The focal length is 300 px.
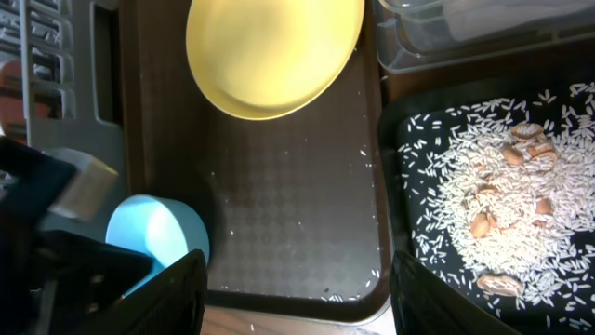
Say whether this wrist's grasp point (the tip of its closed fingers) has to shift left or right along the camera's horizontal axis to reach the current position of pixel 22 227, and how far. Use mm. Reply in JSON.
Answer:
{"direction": "left", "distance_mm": 157}

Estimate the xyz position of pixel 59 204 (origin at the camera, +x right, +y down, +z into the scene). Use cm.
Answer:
(-14.7, 2.4, 18.6)

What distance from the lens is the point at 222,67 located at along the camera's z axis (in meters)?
0.32

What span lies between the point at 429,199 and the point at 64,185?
0.26 m

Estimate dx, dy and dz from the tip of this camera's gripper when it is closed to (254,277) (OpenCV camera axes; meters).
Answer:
(-0.041, 0.078, 0.209)

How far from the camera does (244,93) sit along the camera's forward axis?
30.7cm

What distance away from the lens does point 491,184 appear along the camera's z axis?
0.22 metres

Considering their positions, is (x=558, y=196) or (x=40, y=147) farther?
(x=40, y=147)

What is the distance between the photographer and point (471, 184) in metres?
0.23

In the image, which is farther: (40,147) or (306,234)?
(40,147)

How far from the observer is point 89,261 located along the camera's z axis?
0.664ft

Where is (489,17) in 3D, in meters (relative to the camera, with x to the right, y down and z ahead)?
(0.137, -0.104, 0.210)

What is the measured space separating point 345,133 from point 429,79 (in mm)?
80

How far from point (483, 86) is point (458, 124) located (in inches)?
1.24

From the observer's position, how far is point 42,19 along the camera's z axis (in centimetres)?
32.1

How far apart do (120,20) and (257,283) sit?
367mm

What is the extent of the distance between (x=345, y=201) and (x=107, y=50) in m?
0.35

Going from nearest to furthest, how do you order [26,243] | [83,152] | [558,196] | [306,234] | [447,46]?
[26,243]
[558,196]
[447,46]
[306,234]
[83,152]

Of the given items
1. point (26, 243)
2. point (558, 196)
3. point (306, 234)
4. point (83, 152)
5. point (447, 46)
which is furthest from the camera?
point (83, 152)

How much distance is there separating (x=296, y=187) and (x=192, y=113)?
149mm

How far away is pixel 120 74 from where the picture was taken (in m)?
0.38

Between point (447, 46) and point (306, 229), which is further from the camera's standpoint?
point (306, 229)

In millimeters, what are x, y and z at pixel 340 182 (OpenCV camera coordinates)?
(41, 15, 268)

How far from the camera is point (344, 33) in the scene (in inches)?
10.36

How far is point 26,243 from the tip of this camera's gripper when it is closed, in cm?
17.4

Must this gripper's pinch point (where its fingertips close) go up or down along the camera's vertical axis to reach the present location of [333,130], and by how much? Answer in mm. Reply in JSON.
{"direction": "up", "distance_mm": 67}

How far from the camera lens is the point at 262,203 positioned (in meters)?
0.30
